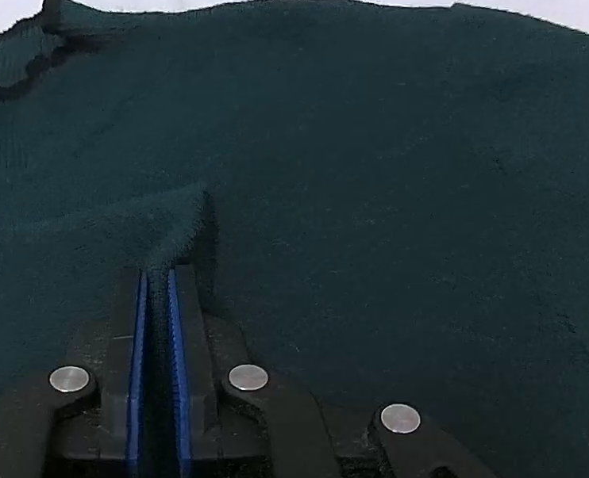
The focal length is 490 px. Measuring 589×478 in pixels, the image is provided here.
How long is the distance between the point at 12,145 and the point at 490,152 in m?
0.190

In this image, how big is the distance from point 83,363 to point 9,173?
0.436 ft

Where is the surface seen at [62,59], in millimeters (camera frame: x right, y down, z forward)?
(-103, -81, 194)

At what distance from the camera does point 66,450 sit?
0.067 meters

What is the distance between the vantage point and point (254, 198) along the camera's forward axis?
0.512 feet

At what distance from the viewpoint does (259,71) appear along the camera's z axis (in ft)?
0.580

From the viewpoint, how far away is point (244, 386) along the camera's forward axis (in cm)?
8.5

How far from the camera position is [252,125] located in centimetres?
16.6

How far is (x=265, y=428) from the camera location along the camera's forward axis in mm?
77

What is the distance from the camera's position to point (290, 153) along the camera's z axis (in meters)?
0.161

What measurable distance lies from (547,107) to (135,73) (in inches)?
6.34

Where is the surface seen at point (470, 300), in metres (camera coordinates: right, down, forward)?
(0.053, 0.019, 0.140)

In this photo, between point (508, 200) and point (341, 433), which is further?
point (508, 200)

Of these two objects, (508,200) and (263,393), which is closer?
(263,393)

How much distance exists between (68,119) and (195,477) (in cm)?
16.3

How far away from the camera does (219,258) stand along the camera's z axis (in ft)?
0.486

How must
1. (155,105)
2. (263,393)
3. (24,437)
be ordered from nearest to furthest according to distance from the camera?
(24,437), (263,393), (155,105)

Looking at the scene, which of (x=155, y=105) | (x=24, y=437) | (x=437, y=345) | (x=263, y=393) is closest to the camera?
(x=24, y=437)

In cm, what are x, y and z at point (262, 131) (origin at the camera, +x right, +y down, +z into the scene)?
(-1.1, -3.6, 16.5)

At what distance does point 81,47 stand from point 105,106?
39 mm

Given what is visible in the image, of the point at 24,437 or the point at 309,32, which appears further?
the point at 309,32

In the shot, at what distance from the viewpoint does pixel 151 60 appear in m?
0.185
